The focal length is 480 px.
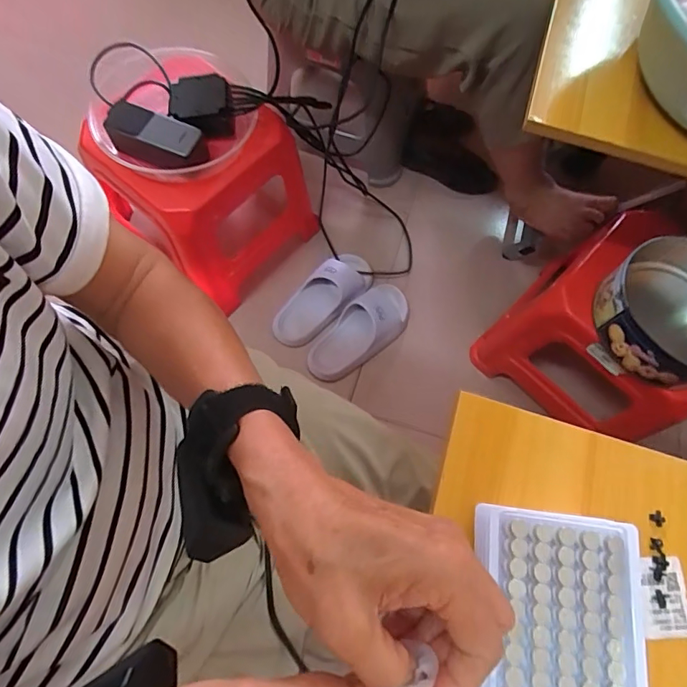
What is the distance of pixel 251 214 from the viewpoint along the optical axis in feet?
3.58

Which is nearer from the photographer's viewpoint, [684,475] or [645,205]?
[684,475]

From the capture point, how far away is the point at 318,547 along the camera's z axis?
0.649 ft

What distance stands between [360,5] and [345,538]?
62.5 centimetres

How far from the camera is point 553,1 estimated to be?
63.1cm

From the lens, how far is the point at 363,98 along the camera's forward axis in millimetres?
779

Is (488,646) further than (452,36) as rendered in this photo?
No

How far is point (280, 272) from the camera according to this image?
3.222ft

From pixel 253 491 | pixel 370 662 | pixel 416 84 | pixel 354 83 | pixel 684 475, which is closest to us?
pixel 370 662

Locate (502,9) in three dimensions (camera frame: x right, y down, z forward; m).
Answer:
(0.211, -0.442, 0.617)

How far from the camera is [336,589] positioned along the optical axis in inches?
7.59

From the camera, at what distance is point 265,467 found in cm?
22.1

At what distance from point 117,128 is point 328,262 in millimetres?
407

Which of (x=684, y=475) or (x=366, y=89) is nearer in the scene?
(x=684, y=475)

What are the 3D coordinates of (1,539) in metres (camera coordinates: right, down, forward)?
(-0.172, 0.099, 0.251)

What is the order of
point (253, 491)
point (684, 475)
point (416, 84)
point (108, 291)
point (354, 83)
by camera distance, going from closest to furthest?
1. point (253, 491)
2. point (108, 291)
3. point (684, 475)
4. point (354, 83)
5. point (416, 84)

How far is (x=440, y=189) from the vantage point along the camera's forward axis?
41.06 inches

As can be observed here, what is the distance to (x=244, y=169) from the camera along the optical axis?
0.80 metres

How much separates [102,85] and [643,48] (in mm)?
689

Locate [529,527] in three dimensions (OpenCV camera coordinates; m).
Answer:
(0.122, 0.119, 0.310)

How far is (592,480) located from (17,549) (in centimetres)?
36.4

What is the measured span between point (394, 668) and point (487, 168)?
1019 millimetres

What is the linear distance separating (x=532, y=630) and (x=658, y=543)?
0.409 ft
